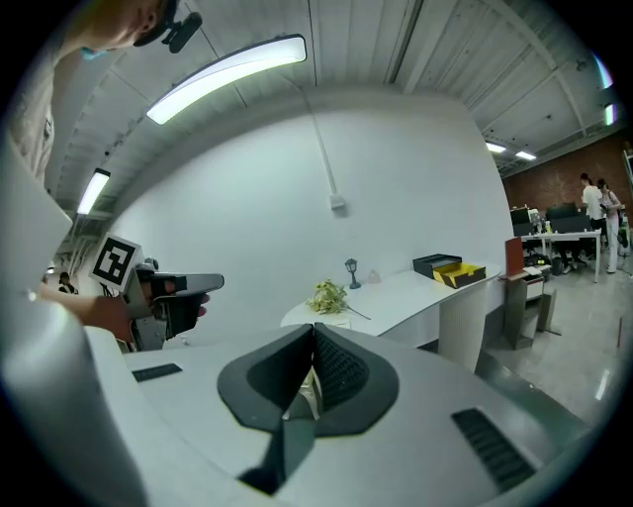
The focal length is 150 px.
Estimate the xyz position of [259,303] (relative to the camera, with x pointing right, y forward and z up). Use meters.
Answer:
(-0.444, 1.056, -0.400)

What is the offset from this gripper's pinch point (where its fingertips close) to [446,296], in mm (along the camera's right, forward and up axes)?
(519, 368, -130)

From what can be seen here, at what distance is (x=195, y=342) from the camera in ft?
3.61

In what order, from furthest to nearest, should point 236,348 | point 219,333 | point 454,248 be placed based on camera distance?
point 219,333 → point 454,248 → point 236,348

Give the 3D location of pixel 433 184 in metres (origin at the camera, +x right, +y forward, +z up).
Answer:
(0.937, 0.978, 0.536)

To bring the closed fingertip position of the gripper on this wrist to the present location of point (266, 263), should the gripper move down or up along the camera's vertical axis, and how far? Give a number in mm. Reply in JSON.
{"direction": "down", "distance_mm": 42}

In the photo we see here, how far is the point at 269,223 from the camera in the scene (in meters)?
1.05

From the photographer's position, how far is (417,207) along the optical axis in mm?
988

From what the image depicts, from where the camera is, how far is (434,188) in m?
0.98

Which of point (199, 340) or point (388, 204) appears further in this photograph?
point (199, 340)

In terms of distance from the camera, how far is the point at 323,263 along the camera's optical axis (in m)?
1.03

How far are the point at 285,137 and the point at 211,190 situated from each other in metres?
0.78

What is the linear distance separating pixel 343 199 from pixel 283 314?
3.099 ft

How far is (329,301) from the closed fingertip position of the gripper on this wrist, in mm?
587

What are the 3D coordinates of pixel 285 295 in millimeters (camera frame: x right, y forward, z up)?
(-238, 1043, -325)

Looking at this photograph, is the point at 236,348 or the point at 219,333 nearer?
the point at 236,348

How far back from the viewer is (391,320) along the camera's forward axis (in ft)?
1.51

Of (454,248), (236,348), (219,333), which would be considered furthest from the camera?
(219,333)

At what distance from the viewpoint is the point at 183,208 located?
1.10 m

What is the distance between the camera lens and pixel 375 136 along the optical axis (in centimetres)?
100.4

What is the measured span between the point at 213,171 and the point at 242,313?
1249mm

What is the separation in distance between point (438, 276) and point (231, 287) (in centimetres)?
136.9

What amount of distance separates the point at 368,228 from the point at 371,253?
17.4 cm

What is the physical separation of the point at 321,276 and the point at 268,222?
550 millimetres

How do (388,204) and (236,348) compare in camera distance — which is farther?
(388,204)

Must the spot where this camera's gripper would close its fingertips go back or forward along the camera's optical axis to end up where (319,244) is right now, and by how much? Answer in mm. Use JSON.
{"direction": "forward", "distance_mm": 922}

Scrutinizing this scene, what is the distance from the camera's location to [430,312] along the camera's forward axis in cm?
98.5
